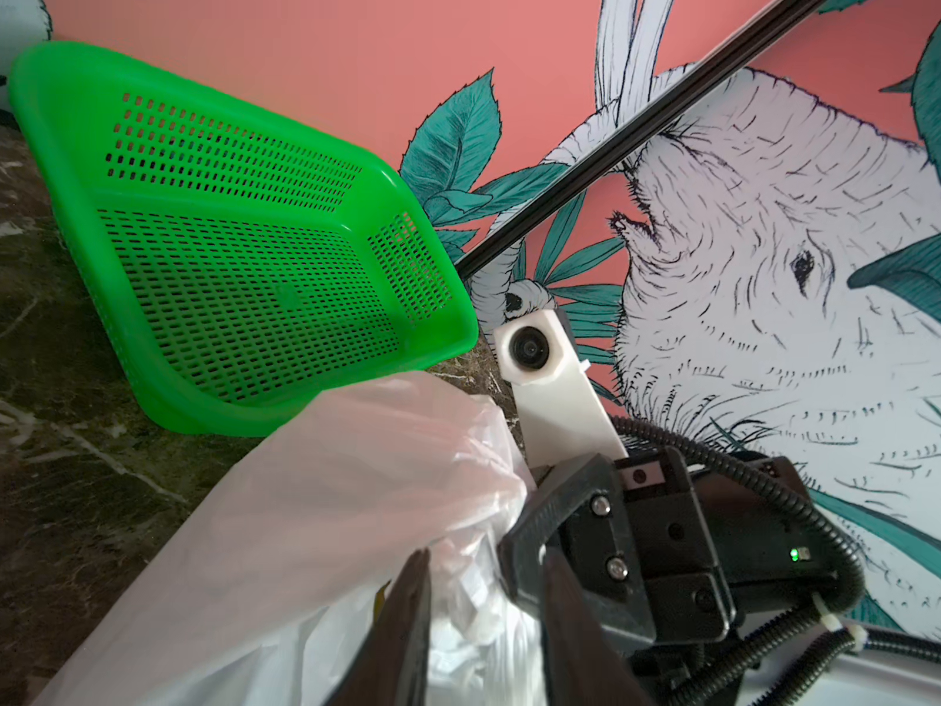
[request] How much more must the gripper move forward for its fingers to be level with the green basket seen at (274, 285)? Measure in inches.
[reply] 12.8in.
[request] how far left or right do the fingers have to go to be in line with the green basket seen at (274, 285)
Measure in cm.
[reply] Left by 20.8cm.
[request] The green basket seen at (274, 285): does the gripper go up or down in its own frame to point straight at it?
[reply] Down.
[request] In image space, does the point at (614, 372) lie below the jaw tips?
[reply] No.
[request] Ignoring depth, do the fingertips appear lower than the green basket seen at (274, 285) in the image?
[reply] Yes.
